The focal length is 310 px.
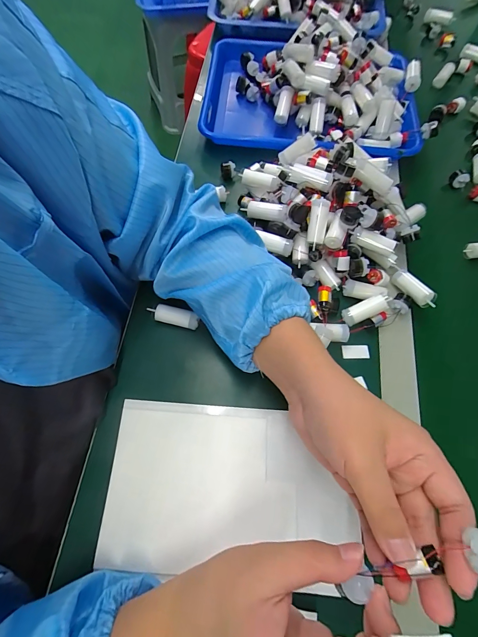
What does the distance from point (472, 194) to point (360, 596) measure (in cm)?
52.8

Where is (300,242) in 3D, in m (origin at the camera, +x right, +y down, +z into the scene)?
(0.073, -0.090, 0.369)

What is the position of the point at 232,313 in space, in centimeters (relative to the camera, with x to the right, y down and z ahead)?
(-0.6, -0.5, 28.3)

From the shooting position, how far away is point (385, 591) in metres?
0.19

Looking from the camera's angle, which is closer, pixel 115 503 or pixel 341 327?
pixel 115 503

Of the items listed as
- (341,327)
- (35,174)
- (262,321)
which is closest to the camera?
(35,174)

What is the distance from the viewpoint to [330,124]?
0.50m

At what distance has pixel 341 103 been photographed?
0.48 m

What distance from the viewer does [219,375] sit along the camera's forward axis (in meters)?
0.34

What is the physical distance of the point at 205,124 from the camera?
46.8cm

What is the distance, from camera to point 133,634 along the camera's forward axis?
20.3cm

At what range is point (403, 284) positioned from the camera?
0.38m

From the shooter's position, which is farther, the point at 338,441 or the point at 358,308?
the point at 358,308

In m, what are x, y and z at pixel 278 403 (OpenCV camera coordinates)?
(0.042, 0.090, 0.330)

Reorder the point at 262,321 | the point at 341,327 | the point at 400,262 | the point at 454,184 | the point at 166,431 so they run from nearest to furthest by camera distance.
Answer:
the point at 262,321, the point at 166,431, the point at 341,327, the point at 400,262, the point at 454,184

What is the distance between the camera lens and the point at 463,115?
55.1 cm

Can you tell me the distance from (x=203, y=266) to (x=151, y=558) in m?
0.26

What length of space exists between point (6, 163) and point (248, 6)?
0.66 metres

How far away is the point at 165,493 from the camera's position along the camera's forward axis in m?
0.30

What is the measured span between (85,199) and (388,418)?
0.27 metres

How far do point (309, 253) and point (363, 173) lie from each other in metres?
0.11

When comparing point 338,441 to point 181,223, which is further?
point 181,223

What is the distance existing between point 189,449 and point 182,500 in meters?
0.04
